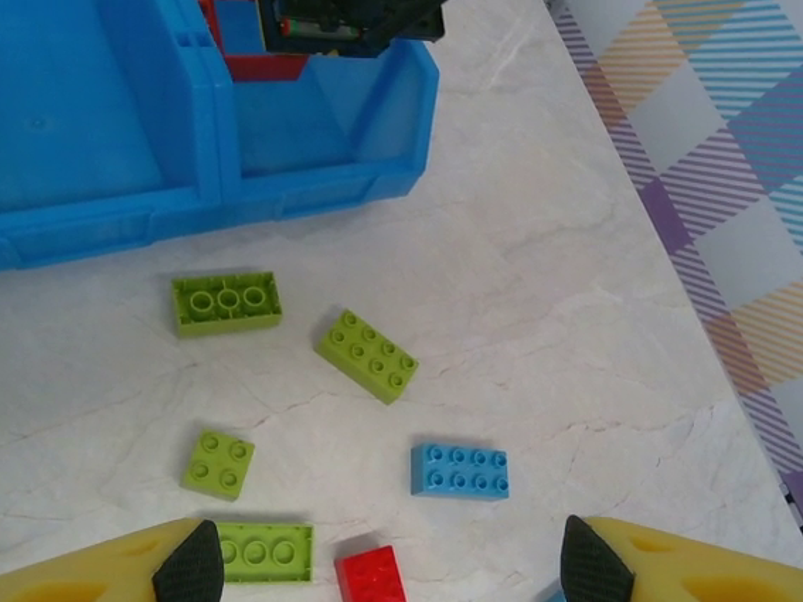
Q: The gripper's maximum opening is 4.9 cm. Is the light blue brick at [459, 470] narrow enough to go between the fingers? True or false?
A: true
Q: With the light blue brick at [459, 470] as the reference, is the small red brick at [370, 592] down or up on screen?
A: down
